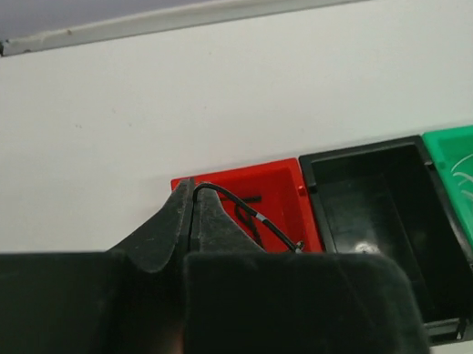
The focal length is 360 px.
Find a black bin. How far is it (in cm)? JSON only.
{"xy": [379, 199], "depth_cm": 38.4}
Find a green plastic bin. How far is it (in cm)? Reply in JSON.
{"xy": [465, 152], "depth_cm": 35.7}
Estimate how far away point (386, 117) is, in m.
0.425
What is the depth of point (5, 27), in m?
0.498
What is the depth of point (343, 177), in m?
0.385
